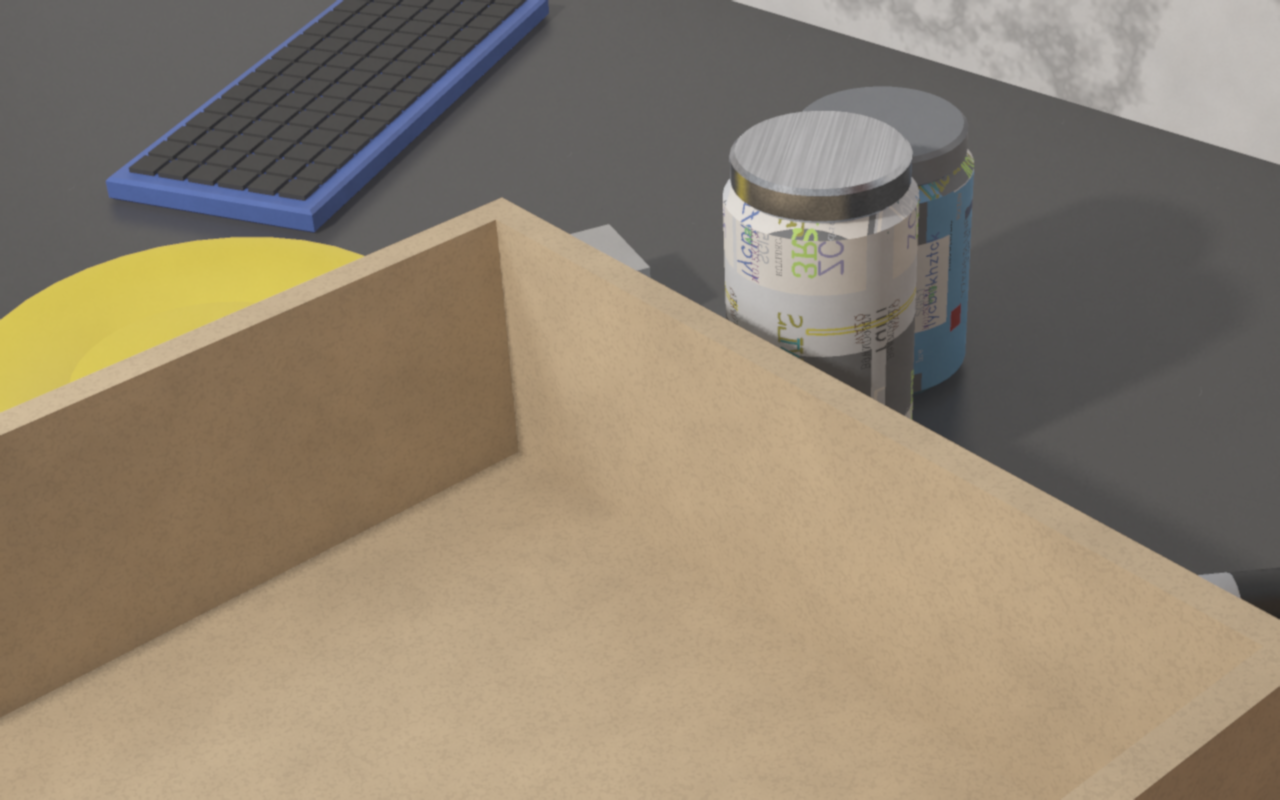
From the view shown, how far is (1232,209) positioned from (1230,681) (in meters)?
0.528

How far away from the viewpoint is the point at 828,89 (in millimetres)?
1220

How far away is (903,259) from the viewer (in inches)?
32.44

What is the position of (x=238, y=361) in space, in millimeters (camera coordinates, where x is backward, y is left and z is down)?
(-796, 154, -15)

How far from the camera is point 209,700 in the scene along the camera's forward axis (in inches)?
31.14

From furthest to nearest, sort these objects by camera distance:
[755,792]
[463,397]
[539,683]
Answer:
1. [463,397]
2. [539,683]
3. [755,792]

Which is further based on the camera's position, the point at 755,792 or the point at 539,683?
the point at 539,683

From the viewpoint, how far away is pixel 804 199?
0.796 m

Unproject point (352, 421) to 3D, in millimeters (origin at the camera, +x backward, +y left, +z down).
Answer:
(-847, 117, 9)

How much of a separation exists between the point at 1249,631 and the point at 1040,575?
0.260ft

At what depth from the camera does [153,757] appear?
766 mm

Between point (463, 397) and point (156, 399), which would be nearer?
point (156, 399)

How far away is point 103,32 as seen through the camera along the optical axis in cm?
134.1

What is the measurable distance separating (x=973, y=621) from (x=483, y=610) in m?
0.210

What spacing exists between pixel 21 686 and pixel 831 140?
379 mm

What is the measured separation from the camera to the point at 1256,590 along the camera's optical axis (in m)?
0.783

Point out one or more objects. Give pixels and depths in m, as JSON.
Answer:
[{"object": "jar", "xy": [827, 247], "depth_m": 0.803}]

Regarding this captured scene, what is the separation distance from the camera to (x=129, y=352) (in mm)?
1002
